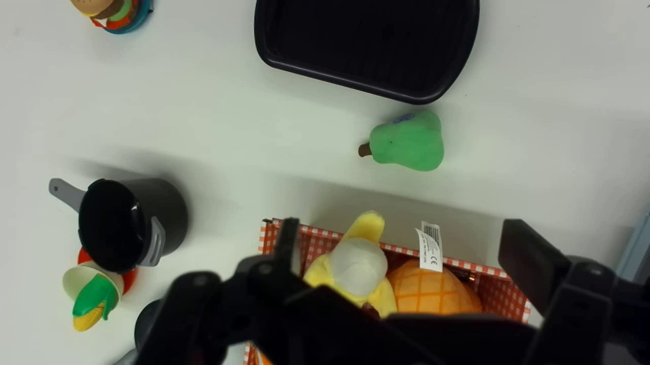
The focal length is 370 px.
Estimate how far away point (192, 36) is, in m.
0.494
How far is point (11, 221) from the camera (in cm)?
59.3
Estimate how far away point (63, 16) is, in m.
0.539
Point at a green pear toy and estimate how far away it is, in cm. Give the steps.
Location: (409, 142)
Edge pixels: (369, 140), (442, 140)
Size in the image = 442 − 369 = 73 px
True size ≈ 7.9 cm
Depth = focal length × true size ÷ size in the image = 370 × 7.9 ÷ 73 = 40.0 cm
